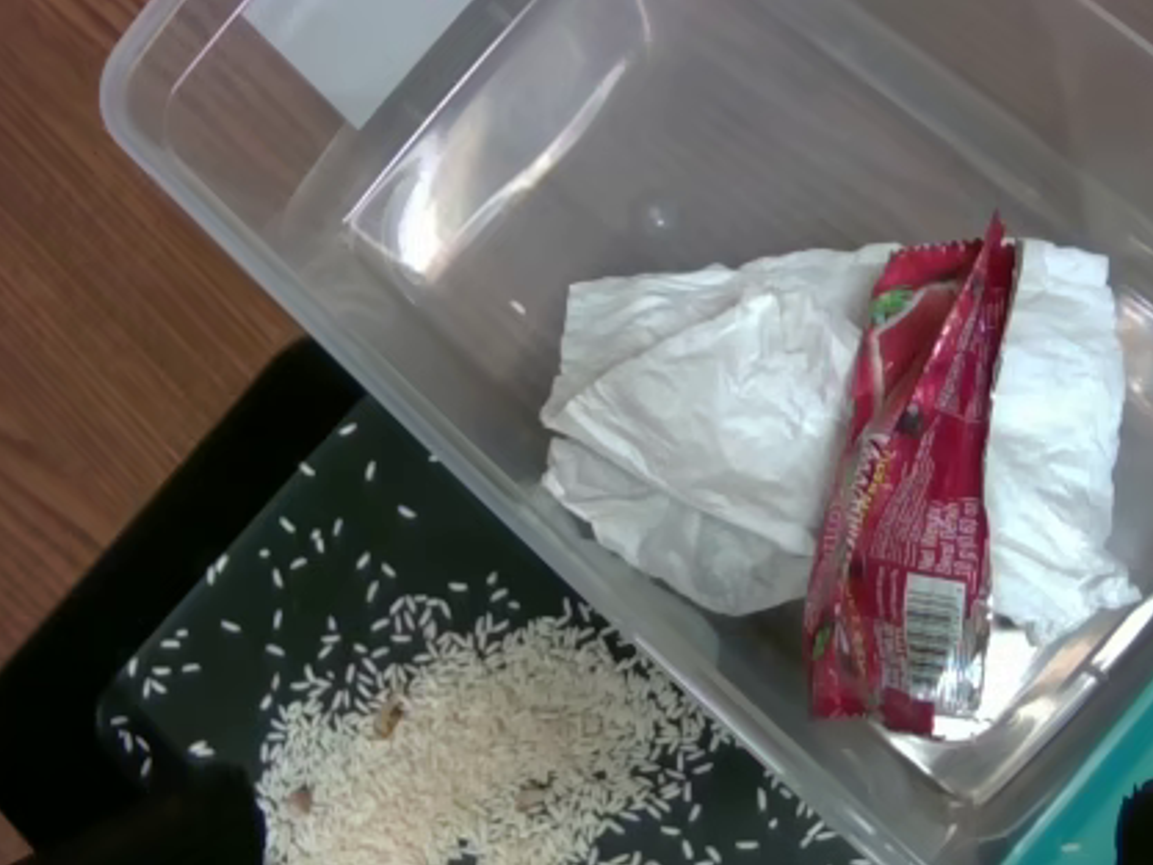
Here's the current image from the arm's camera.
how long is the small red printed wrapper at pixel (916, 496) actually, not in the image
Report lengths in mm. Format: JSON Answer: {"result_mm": 130}
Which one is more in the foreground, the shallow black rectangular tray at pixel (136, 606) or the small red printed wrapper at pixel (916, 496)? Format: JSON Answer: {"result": "small red printed wrapper"}
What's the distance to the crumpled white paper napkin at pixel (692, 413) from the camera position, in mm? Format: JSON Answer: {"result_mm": 238}
